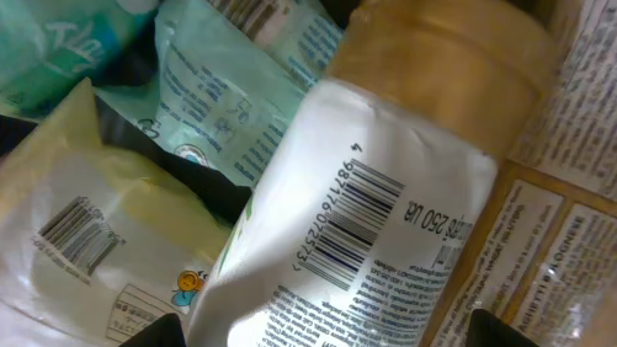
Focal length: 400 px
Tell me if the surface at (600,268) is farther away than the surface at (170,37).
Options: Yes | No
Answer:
No
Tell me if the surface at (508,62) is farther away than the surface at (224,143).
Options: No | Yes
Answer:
No
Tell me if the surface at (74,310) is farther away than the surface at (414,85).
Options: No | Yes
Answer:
Yes
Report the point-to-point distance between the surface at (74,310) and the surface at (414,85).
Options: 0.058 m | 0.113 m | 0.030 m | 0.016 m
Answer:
0.113 m
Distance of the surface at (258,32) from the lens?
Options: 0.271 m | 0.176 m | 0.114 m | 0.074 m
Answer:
0.114 m
